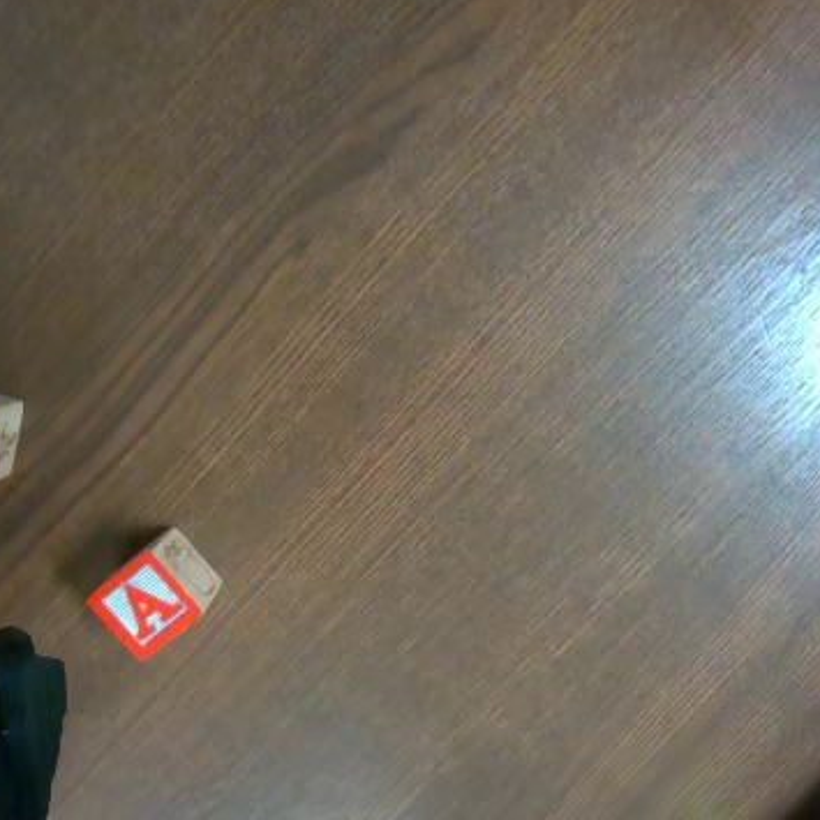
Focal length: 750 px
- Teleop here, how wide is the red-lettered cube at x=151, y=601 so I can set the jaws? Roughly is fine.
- 4 cm.
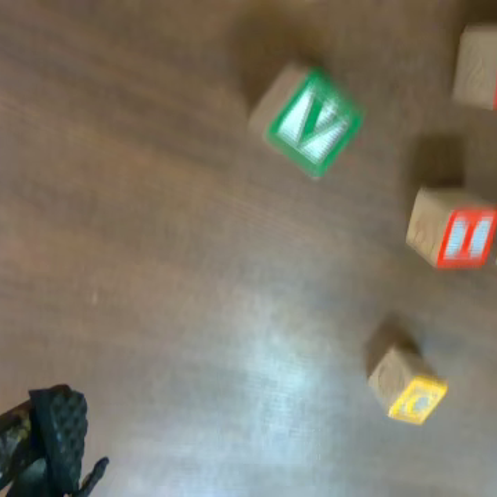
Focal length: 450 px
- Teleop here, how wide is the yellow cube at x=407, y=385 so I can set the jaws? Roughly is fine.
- 4 cm.
